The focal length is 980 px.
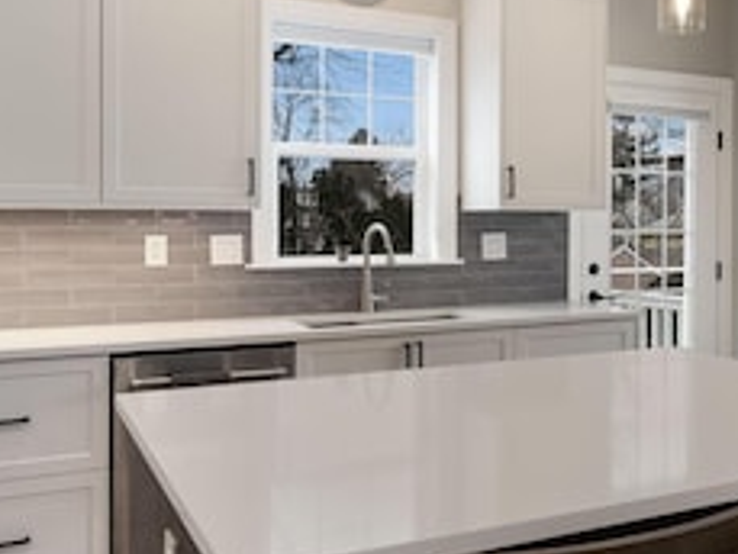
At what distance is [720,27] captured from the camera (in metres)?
5.05

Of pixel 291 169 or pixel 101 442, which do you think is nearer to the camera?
pixel 101 442

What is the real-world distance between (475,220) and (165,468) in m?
3.07

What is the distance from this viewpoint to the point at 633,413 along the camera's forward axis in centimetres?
194

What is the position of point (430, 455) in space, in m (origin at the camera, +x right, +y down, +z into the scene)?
(0.11, 0.30, 1.66)

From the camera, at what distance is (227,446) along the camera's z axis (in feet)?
5.86

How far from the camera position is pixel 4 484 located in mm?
3346

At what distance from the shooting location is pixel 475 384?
7.71 ft

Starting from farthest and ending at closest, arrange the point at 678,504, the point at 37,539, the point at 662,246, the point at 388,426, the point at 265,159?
1. the point at 662,246
2. the point at 265,159
3. the point at 37,539
4. the point at 388,426
5. the point at 678,504

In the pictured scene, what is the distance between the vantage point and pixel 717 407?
1.97 metres

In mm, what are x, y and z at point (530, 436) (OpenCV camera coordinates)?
(301, 293, 1769)

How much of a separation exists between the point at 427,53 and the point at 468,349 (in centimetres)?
143

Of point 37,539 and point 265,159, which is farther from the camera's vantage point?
point 265,159

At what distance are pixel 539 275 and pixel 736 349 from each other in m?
1.29

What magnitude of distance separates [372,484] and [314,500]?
111 mm

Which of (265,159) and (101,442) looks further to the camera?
(265,159)

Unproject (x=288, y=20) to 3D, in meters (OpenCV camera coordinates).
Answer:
(-0.31, -1.07, 4.20)

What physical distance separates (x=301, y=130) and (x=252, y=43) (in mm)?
547

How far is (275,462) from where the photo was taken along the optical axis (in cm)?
165

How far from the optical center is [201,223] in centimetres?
411

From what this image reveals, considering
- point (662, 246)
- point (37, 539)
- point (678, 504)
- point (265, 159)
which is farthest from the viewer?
point (662, 246)

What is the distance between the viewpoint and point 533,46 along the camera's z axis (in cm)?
420

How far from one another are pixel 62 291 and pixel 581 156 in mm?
2195
